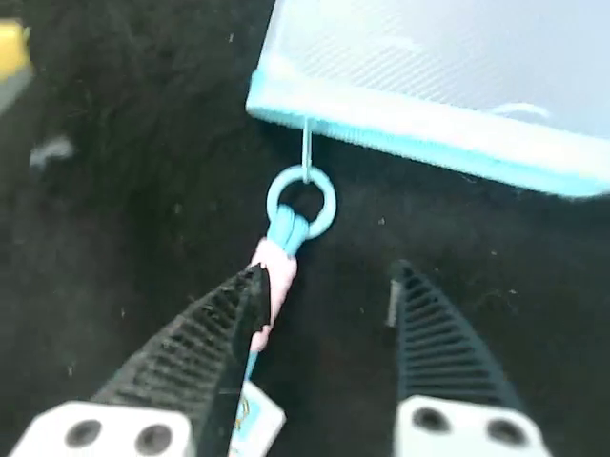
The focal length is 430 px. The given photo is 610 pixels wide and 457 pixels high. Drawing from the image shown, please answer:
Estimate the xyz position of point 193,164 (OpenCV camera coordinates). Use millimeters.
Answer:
(-45, -25, 163)

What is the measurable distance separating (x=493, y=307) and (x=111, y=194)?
14.9 centimetres

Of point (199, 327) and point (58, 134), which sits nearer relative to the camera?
point (199, 327)

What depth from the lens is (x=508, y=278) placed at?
0.498ft

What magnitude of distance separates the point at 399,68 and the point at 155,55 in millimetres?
90

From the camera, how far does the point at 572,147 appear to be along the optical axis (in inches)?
5.56

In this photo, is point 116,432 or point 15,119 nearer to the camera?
point 116,432

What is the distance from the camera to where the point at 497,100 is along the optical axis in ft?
0.486

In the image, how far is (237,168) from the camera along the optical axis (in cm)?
16.1

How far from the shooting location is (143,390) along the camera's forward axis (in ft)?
0.281

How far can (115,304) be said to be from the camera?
0.559 feet

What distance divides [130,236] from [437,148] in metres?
0.119

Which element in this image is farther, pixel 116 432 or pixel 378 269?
pixel 378 269

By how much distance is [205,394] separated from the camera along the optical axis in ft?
0.286

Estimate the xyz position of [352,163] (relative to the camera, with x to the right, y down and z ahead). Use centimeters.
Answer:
(1.4, -2.4, 15.5)

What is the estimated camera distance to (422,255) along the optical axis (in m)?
0.154

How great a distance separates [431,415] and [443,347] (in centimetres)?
2.1
